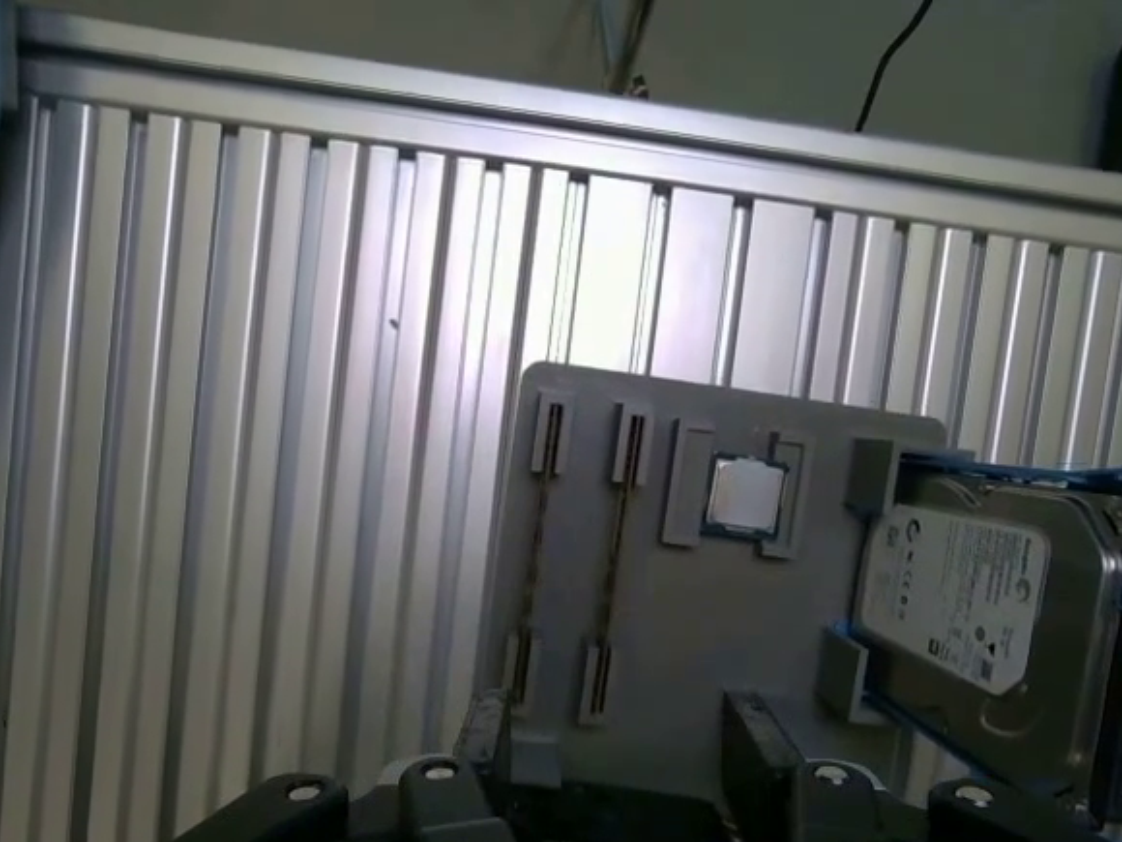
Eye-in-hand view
The square silver processor chip at (747, 484) is approximately 33 mm in width.
From where the picture was taken, the square silver processor chip at (747, 484) is about 348 mm away.
